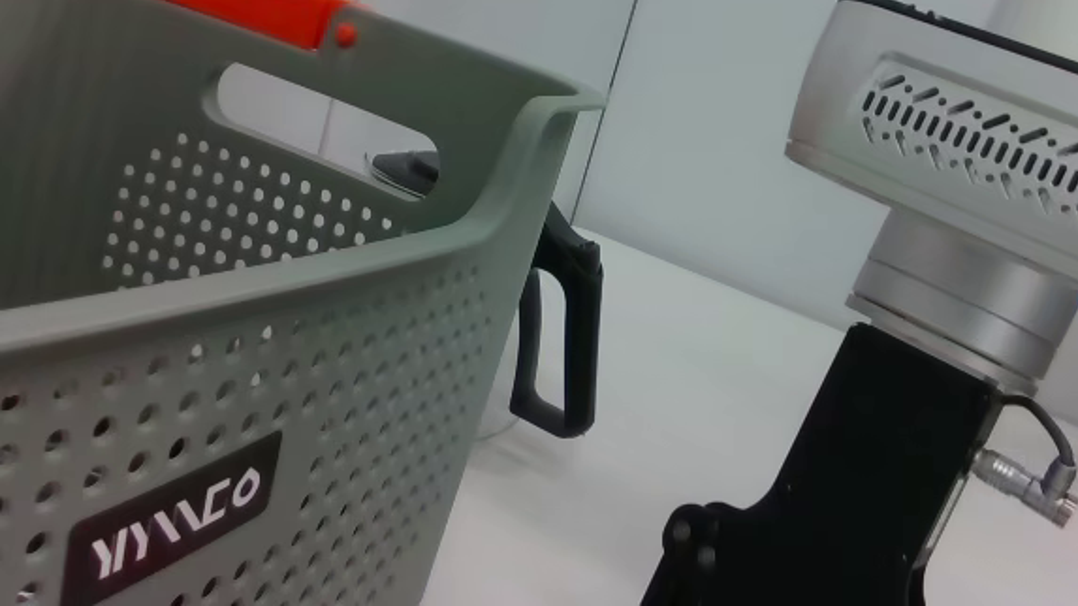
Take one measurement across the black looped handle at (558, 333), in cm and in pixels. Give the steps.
True size ≈ 9.7 cm
Opposite edges: (550, 432), (569, 224)
Apparent size = √((569 − 550)² + (432 − 224)²) = 209 px
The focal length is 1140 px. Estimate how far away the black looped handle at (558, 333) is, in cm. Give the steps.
Depth = focal length × true size / apparent size = 1140 × 9.7 / 209 = 52.9 cm
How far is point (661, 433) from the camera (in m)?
0.607
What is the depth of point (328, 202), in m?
0.440
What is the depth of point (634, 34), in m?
0.963
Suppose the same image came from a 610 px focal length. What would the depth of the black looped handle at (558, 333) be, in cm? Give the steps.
Depth = focal length × true size / apparent size = 610 × 9.7 / 209 = 28.3 cm
